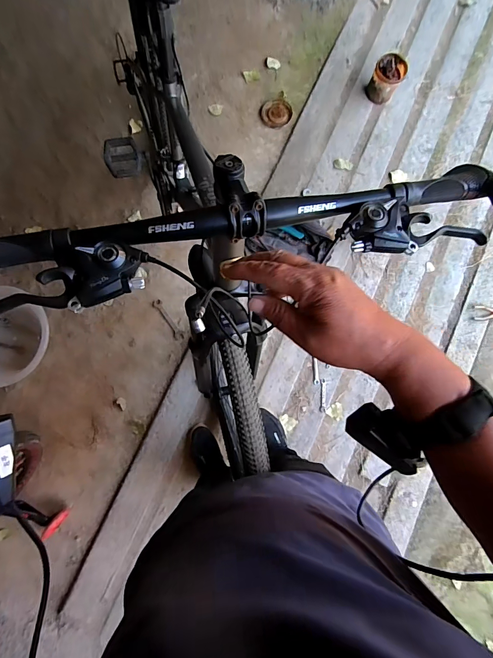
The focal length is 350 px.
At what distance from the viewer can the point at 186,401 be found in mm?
1258

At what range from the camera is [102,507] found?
1200 mm

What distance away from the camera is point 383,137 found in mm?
1409

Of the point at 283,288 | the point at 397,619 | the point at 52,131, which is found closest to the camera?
the point at 397,619

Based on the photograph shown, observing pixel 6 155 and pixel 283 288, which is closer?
pixel 283 288

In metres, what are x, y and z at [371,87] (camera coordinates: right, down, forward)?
(0.500, -0.963, 1.386)

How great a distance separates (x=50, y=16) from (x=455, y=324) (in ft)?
6.220

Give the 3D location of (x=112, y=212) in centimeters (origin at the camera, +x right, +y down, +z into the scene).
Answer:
(-51.3, -44.6, 132.8)

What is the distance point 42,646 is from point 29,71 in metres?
2.051

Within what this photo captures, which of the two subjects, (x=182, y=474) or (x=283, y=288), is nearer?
(x=283, y=288)

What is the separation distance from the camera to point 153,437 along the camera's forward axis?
125.1cm

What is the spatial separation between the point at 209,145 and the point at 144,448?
1.181m

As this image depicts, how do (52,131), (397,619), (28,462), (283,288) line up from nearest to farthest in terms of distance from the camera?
(397,619)
(283,288)
(28,462)
(52,131)

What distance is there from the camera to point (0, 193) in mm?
1277

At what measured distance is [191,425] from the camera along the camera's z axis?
1247 millimetres

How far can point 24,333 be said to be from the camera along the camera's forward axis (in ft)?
4.145

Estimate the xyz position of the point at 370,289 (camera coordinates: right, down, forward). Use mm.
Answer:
(468, -148, 1304)

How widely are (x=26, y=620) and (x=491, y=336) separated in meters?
1.927

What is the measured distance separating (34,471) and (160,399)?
1.595 ft

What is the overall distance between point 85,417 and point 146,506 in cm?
38.0

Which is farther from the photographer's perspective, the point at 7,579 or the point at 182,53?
the point at 182,53

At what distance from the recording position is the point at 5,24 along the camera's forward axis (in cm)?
128.1

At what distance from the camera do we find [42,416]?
1.222 metres
